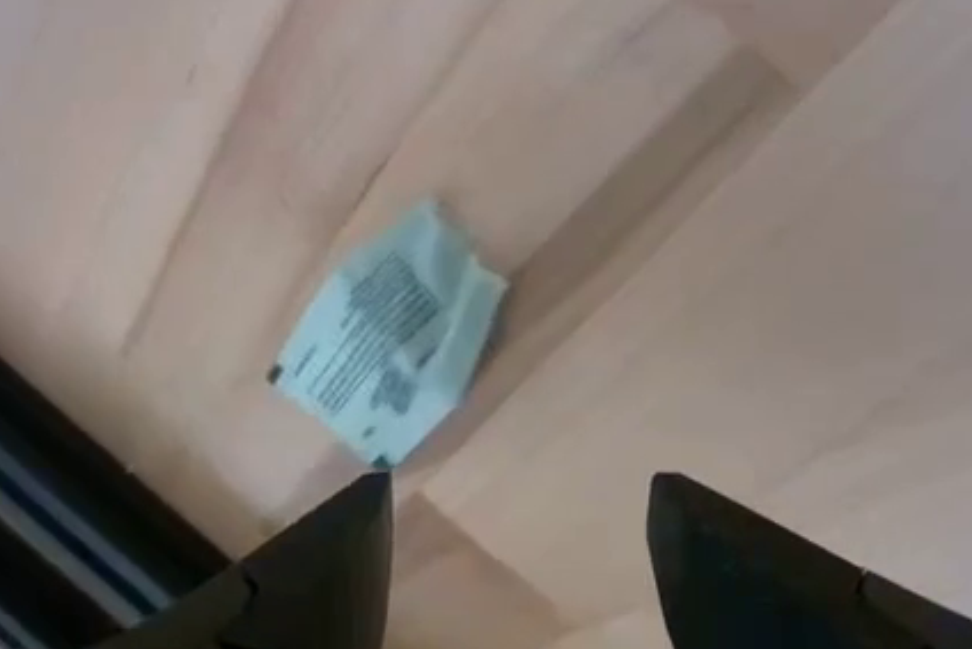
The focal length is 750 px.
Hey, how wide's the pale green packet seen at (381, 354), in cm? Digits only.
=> 3.5
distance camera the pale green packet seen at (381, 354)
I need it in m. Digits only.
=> 0.145
